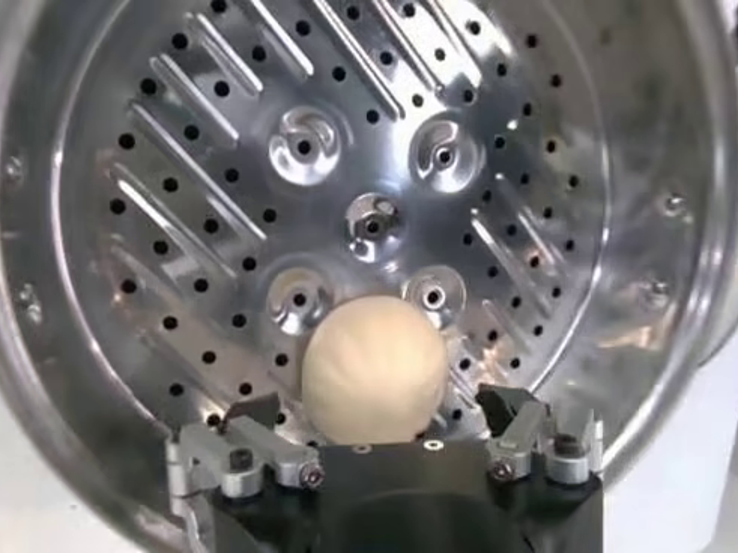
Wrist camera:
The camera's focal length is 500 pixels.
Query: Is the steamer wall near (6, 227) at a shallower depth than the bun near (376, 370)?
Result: Yes.
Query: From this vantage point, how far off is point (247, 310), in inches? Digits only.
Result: 9.4
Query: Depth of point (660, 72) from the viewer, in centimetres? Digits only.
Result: 22.4
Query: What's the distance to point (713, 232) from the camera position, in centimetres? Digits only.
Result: 22.2
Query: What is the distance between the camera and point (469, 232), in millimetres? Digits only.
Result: 266
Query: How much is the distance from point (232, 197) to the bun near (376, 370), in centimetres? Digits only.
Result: 10.8
